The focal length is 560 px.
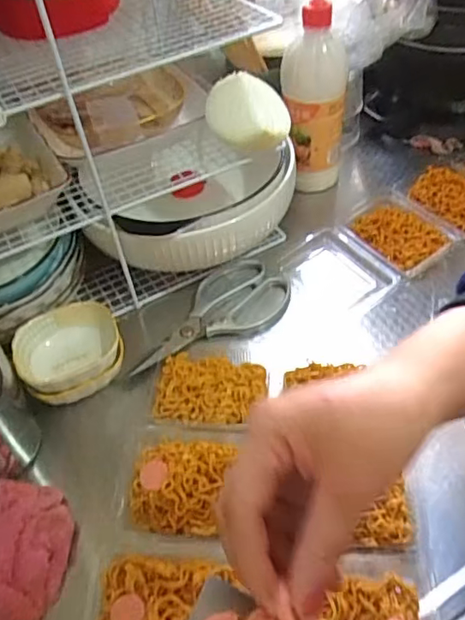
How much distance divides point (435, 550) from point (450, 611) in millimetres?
42

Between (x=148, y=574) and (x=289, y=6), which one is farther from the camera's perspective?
(x=289, y=6)

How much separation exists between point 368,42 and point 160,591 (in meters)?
0.613

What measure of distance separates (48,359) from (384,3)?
533 millimetres

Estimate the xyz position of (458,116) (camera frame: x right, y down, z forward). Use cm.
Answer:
(29.2, -25.0, 71.9)

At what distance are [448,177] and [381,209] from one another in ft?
0.315

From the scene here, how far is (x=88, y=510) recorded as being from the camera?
656 mm

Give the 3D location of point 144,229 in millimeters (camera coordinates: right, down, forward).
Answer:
(-83, -76, 526)

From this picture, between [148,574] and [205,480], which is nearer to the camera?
[148,574]

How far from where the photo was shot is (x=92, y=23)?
489mm

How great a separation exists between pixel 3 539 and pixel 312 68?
0.534 meters

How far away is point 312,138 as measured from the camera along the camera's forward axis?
2.099 feet

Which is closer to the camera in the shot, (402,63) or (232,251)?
(232,251)

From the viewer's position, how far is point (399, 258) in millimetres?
587

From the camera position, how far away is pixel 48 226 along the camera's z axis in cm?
49.7

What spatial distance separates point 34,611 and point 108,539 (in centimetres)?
26.8

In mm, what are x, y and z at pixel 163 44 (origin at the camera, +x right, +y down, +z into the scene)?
(-79, -306, 641)

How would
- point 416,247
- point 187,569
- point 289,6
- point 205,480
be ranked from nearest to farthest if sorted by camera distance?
point 187,569
point 205,480
point 416,247
point 289,6

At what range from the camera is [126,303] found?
0.591m

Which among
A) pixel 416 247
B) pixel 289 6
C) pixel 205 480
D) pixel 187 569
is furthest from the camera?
pixel 289 6

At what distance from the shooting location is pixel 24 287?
20.62 inches

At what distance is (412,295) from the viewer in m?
0.573

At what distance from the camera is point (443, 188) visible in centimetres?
64.7
